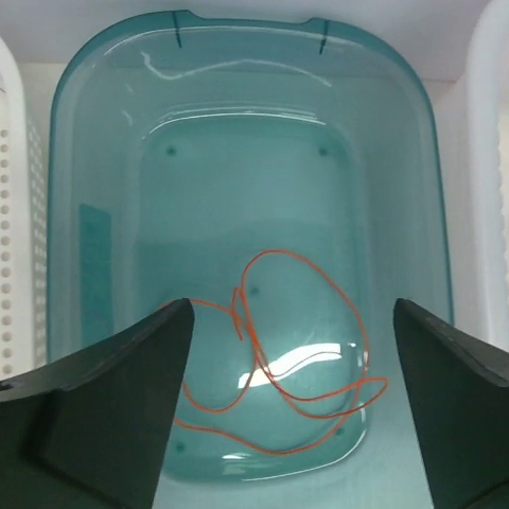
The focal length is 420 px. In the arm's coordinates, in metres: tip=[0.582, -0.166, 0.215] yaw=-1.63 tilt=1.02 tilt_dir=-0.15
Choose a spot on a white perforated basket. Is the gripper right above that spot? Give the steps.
White perforated basket: at (0, 182)
Going straight down, the gripper lands at: (258, 312)
Offset right in the image ≈ -0.199 m
Offset up in the image ≈ 0.097 m
Image right, in the arm's axes = (cos(yaw), sin(yaw)) = (cos(-1.63), sin(-1.63)) = (-0.059, -0.998)
Image up, in the arm's axes = (-sin(yaw), cos(yaw)) = (0.998, -0.059)
Move = offset right · image right + offset up · image up = -0.199 · (-0.059, -0.998) + 0.097 · (0.998, -0.059) = (0.109, 0.193) m
New position = tip + move = (0.582, -0.166) + (0.109, 0.193) = (0.691, 0.027) m
Distance to move = √(0.109² + 0.193²) = 0.222 m
Lined up (within 0.02 m)? 0.222 ≥ 0.02, so no
